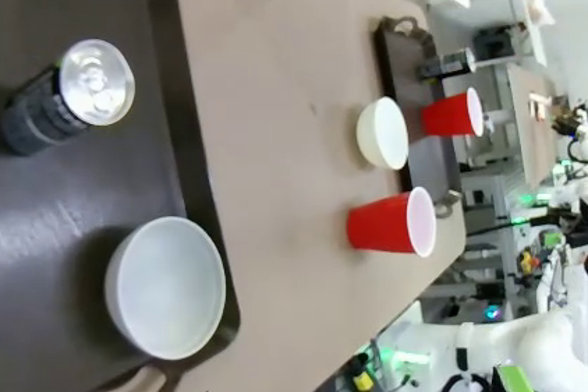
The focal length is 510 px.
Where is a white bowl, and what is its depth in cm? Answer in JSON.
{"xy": [165, 278], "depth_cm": 42.1}
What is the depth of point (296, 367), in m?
0.59
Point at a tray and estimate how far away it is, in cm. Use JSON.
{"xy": [17, 236], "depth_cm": 31.9}
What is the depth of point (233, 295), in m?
0.48
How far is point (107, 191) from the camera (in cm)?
39.5
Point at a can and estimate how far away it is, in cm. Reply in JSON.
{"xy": [84, 91], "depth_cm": 26.3}
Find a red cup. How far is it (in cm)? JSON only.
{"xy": [397, 223], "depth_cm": 67.6}
